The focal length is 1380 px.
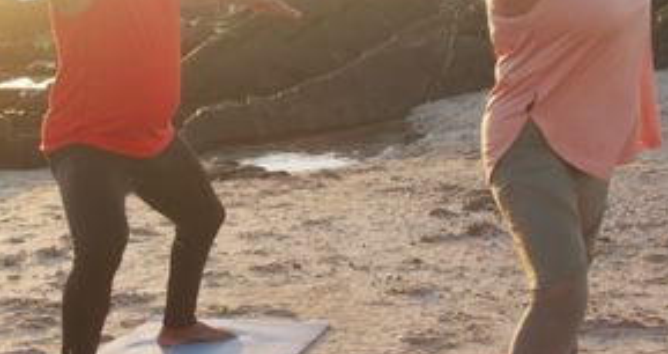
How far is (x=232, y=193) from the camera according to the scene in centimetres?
1027

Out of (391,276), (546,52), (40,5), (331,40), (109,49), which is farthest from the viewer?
(40,5)

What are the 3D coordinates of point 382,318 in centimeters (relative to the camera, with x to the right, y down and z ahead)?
(22, 65, 650)

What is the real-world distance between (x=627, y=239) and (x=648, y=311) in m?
1.50

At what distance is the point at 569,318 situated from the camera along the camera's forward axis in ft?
12.8

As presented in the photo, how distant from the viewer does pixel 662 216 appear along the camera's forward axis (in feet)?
27.8

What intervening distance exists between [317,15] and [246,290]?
11.0 m

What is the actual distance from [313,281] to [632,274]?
163 centimetres

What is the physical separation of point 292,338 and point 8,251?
2.85 metres

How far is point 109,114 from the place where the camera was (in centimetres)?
493

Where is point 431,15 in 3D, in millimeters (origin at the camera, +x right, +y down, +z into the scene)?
(1273, -2125, 18191)

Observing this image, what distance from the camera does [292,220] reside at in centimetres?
896

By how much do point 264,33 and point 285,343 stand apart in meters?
11.6

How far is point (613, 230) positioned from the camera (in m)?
8.15

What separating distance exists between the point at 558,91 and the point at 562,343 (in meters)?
0.71

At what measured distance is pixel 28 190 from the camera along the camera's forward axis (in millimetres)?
10875

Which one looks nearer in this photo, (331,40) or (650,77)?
(650,77)

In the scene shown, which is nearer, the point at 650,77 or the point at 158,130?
the point at 650,77

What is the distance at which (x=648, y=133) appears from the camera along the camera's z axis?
14.7 ft

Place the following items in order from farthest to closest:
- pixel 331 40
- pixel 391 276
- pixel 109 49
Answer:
pixel 331 40, pixel 391 276, pixel 109 49

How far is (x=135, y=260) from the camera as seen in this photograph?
26.1ft

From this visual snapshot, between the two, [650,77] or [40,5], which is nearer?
[650,77]

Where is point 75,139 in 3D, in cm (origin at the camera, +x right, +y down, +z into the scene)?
(-93, -13, 492)
